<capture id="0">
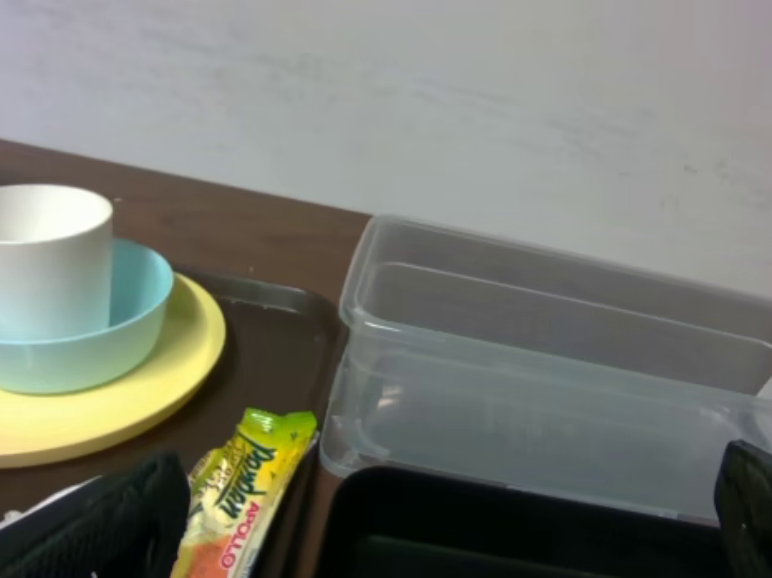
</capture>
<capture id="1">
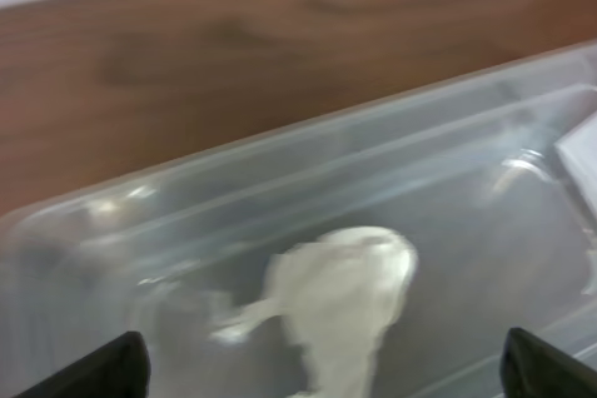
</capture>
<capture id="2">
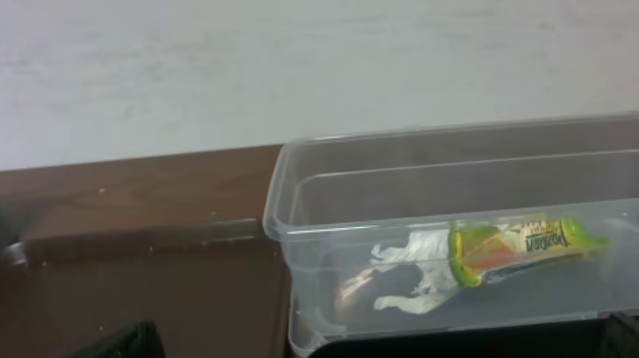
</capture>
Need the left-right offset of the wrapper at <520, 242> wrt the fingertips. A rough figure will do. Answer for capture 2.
Approximately 90 mm right.

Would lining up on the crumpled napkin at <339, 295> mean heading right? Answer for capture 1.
yes

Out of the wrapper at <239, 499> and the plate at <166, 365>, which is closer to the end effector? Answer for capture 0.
The wrapper is the closer one.

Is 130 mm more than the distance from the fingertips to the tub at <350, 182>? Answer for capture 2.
no

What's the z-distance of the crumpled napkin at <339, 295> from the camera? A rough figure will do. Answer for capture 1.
Maybe 229 mm.

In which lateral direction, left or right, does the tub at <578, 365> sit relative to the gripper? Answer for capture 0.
I'd say right.

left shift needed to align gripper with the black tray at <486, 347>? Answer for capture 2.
no

